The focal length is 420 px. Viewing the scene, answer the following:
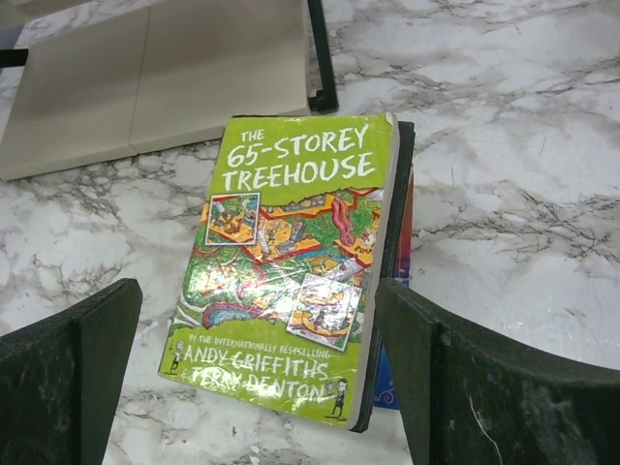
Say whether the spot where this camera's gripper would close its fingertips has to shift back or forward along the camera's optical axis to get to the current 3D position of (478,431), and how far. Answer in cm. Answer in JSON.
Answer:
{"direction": "back", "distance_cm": 6.8}

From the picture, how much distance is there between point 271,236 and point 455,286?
0.635 feet

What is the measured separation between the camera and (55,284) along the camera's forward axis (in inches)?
19.77

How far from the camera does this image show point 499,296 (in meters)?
0.375

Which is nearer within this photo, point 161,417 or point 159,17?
point 161,417

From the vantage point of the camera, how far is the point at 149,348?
17.33 inches

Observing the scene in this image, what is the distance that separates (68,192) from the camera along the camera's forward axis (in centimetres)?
54.9

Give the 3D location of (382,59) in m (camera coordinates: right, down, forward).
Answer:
(0.082, -0.199, 0.491)

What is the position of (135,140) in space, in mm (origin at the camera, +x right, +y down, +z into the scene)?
(-220, -115, 510)

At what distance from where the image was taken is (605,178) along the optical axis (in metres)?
0.388

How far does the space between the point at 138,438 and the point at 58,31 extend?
665 millimetres

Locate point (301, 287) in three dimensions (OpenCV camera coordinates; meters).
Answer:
(-0.006, 0.034, 0.264)

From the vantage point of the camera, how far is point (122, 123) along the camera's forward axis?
526mm

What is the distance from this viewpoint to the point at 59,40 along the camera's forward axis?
2.055 feet

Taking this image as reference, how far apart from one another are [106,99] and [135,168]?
4.38 inches

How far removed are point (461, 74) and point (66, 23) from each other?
0.646 meters

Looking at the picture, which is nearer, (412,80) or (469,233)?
(469,233)

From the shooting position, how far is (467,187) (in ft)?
1.363

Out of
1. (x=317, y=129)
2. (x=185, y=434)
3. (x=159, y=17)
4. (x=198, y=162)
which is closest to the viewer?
(x=317, y=129)

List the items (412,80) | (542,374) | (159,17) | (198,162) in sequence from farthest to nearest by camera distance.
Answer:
1. (159,17)
2. (198,162)
3. (412,80)
4. (542,374)

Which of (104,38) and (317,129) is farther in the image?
(104,38)

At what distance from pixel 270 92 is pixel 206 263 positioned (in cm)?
26.5

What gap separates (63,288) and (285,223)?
0.369 m

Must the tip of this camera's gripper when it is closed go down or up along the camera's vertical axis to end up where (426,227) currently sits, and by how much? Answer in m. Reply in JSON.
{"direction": "up", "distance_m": 0.024}

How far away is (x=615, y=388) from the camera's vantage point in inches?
1.95

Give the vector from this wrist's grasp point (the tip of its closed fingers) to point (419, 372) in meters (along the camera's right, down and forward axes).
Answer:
(0.047, 0.016, -0.039)

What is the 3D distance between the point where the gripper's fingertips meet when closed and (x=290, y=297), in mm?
118
